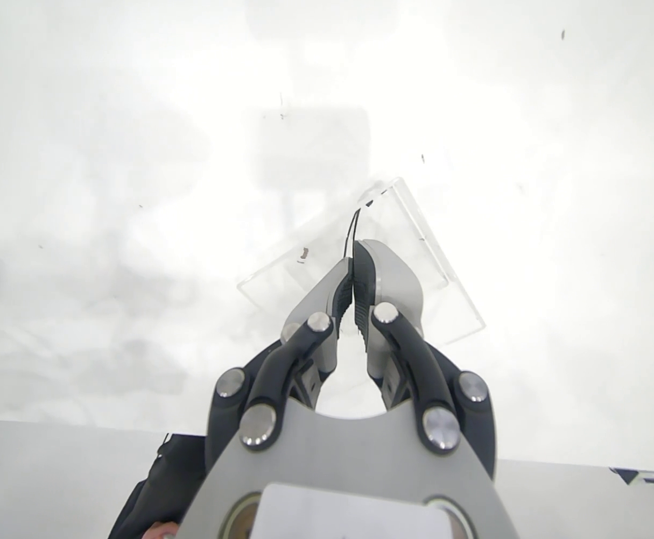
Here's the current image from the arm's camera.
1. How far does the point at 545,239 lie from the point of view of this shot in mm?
135 mm
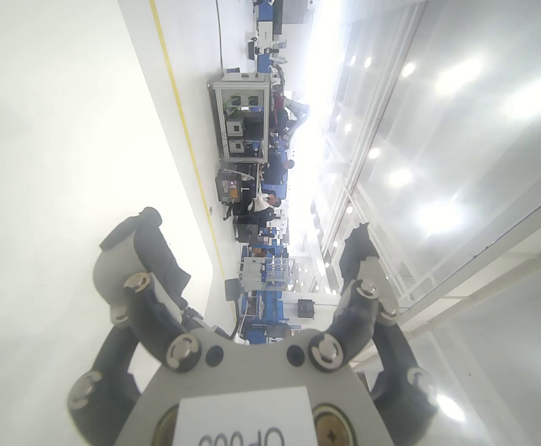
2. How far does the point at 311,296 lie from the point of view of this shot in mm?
6105 mm
